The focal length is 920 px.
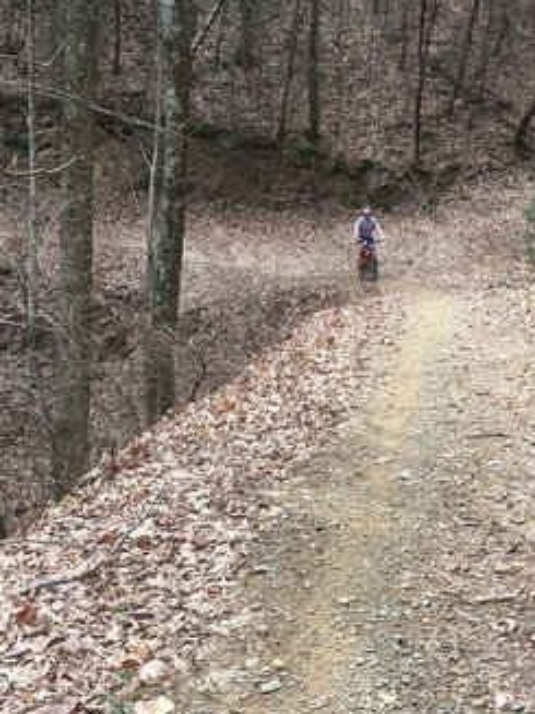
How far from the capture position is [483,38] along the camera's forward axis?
1286 inches

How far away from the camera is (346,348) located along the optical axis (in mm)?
11973

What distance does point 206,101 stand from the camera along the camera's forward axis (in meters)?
28.0

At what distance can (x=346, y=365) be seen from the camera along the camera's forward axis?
1084 cm

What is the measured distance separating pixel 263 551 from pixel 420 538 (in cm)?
102

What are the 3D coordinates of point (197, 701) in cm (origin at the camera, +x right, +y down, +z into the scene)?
(-34, 167, 471)

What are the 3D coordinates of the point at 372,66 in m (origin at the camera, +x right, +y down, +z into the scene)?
(3.58, -9.89, 30.76)

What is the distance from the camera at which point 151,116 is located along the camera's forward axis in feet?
86.5

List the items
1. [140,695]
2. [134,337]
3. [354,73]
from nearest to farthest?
[140,695] < [134,337] < [354,73]

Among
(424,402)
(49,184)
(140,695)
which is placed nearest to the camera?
(140,695)

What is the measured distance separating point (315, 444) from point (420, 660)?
3.21 meters

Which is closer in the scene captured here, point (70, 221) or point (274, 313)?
point (70, 221)

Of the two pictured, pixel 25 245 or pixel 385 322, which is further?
pixel 25 245

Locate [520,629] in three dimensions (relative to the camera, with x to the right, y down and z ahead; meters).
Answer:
(1.34, 1.43, 5.09)

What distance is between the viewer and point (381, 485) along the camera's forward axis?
705cm

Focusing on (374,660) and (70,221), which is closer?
(374,660)

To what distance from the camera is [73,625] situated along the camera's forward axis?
5.46 m

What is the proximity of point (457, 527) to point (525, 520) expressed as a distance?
44 cm

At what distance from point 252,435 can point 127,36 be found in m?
23.6

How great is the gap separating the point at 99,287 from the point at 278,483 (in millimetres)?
13672

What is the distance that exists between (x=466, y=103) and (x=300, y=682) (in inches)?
1143

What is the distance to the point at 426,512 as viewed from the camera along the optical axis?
6.55 m

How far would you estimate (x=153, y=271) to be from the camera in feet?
36.8
